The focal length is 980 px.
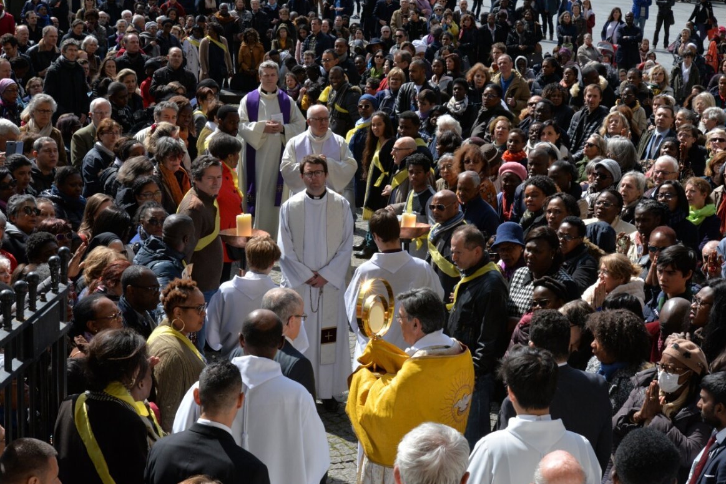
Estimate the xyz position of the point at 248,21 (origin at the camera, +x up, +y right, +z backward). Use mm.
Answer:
(4894, -2547, -21768)

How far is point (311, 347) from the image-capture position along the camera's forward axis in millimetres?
8032

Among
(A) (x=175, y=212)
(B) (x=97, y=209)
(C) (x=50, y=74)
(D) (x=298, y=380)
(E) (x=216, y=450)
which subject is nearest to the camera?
(E) (x=216, y=450)

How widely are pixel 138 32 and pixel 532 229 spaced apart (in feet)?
43.9

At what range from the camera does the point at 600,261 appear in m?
7.02

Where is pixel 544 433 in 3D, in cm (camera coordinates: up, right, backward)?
(-83, 79, -428)

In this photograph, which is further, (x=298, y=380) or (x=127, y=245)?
(x=127, y=245)

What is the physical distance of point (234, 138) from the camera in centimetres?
968

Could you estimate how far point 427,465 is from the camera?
3847 millimetres

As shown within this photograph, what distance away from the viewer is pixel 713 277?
7.76 m

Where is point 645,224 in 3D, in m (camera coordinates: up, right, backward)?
(0.14, 2.30, -7.98)

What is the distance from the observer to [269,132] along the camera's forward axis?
38.2ft

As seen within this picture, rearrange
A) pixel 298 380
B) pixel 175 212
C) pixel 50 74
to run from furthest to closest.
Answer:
pixel 50 74 → pixel 175 212 → pixel 298 380

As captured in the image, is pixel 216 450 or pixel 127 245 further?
pixel 127 245

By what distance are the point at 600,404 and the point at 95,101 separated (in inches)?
301

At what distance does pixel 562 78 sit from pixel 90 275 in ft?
36.9

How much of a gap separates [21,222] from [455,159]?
164 inches

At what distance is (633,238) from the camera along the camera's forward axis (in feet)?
27.3

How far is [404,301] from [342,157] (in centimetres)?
582

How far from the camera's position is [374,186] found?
37.2ft

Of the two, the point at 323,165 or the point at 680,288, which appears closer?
the point at 680,288

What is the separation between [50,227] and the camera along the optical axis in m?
7.23

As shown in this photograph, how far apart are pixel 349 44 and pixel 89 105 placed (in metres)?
7.49
